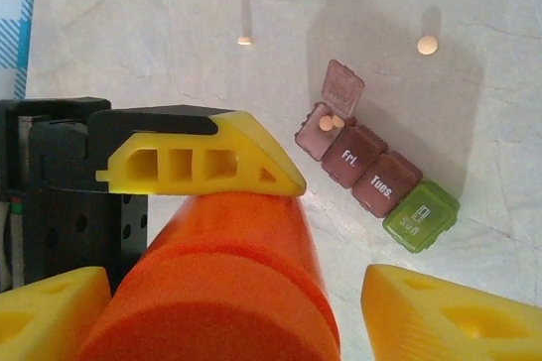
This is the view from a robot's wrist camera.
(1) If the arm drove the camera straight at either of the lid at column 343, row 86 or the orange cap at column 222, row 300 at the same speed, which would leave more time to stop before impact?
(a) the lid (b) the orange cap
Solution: (a)
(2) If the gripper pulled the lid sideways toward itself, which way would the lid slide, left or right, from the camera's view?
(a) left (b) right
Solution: (a)
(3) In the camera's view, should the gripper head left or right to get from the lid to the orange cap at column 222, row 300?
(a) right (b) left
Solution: (b)
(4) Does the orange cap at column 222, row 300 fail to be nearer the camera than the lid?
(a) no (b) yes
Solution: (a)
